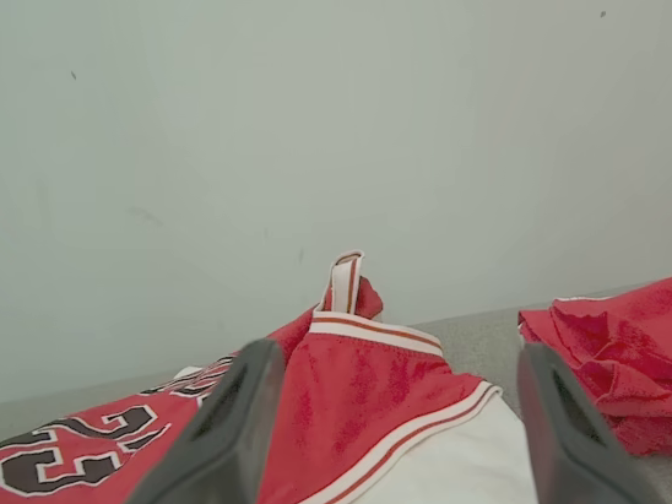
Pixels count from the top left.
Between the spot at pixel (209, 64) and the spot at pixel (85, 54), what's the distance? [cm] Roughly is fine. Roughly 13 cm in a straight line.
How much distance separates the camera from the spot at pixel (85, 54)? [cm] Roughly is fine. 67 cm, roughly.
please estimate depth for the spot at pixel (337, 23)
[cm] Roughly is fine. The depth is 64 cm.
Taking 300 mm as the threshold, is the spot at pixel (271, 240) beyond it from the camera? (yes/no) yes
